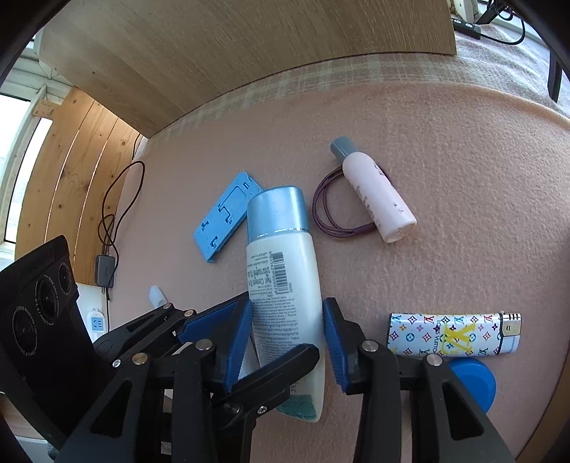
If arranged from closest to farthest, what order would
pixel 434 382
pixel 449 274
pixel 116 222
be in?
pixel 434 382 < pixel 449 274 < pixel 116 222

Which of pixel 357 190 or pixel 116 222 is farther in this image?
pixel 116 222

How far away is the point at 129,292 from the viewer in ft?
0.956

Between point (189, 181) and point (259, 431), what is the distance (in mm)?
263

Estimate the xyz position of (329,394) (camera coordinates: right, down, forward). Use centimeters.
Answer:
(2.8, 9.3, 11.4)

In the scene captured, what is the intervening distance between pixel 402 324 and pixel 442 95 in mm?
158

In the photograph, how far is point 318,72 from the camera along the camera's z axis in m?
0.161

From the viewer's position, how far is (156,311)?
134 mm

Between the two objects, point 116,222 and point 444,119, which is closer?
point 444,119

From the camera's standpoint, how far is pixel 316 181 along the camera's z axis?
14.4 centimetres

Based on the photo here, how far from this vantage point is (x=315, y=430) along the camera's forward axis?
112 millimetres

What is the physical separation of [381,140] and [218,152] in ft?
0.532

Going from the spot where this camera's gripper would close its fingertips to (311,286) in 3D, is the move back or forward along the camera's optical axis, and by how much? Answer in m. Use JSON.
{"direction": "back", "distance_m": 0.022}

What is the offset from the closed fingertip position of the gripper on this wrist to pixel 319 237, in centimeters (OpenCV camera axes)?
(2.0, -4.2, 0.7)

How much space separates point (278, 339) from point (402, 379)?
65 millimetres

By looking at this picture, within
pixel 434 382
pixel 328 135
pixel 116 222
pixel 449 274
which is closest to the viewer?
pixel 434 382

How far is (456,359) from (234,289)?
15.8 centimetres

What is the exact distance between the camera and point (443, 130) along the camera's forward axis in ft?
0.327

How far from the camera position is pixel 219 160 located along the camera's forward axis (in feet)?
0.675

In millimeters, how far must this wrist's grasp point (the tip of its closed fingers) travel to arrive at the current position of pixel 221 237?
82

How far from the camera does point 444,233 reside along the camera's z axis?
0.097 m

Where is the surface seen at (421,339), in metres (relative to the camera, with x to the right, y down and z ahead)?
(0.067, 0.046, 0.087)

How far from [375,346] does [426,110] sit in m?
0.150

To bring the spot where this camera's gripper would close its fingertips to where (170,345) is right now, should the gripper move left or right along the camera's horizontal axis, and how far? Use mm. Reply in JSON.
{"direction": "left", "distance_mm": 73}

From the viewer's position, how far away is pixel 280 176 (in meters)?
0.161

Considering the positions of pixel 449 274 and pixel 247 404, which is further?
pixel 449 274

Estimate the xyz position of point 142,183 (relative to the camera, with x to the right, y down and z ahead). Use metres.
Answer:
(-0.261, -0.115, 0.326)
